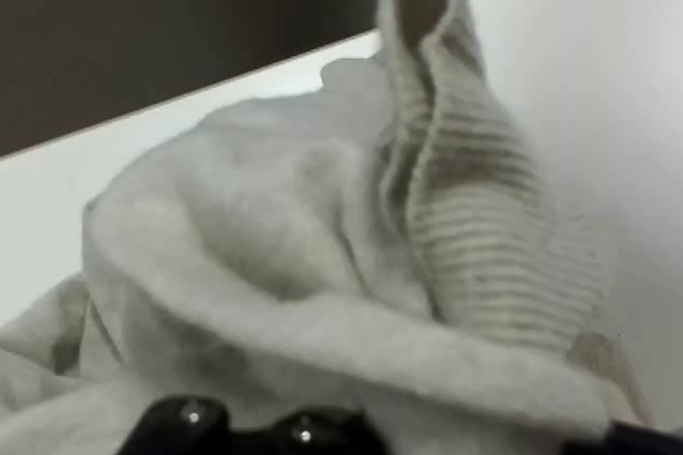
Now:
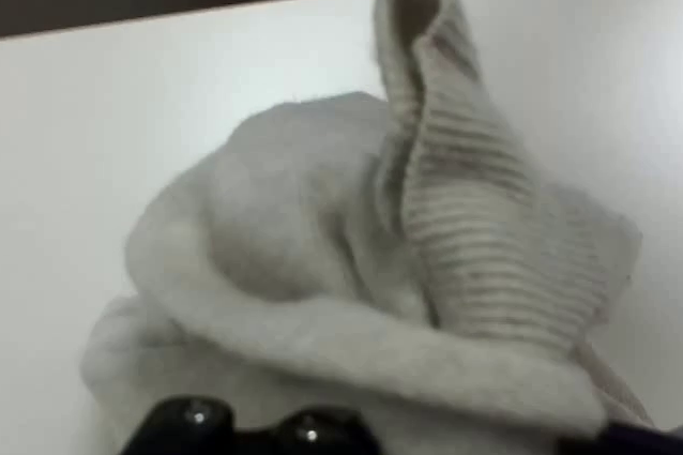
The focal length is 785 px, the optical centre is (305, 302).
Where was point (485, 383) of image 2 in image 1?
moved
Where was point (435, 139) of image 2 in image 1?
moved
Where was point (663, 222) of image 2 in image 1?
out of view
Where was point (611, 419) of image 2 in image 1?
on the gripper
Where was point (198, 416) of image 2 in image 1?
on the gripper
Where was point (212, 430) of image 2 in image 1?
on the gripper
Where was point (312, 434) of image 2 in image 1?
on the gripper
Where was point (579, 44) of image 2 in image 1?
out of view
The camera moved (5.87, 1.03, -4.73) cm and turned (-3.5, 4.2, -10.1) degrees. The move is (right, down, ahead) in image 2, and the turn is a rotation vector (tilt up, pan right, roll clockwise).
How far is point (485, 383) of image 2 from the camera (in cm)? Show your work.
Match in image 1: it moved, so can't triangulate
Depth by eye: about 12.4 cm
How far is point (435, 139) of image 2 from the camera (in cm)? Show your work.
Match in image 1: it moved, so can't triangulate
Depth by eye: about 13.4 cm
